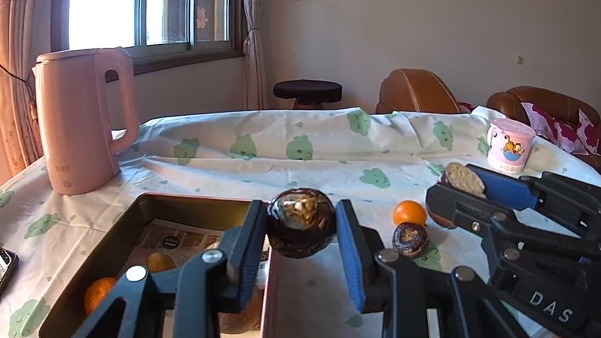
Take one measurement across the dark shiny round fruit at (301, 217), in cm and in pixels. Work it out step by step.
Actual size ≈ 3.4 cm
Endpoints: (301, 188), (301, 258)
Size in pixels = 258 − 188 = 70 px
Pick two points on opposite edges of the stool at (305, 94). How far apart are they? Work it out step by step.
Actual size ≈ 57.2 cm
Endpoints: (273, 94), (342, 94)
Size in pixels = 342 − 273 = 69 px
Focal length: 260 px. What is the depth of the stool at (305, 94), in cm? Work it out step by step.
Distance = focal length × actual size ÷ size in pixels = 260 × 57.2 ÷ 69 = 215.5 cm
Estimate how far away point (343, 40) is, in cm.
236.0
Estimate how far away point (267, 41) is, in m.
2.475
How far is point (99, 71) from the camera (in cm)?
28.7
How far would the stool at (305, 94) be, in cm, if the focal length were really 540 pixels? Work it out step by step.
Distance = focal length × actual size ÷ size in pixels = 540 × 57.2 ÷ 69 = 447.7 cm
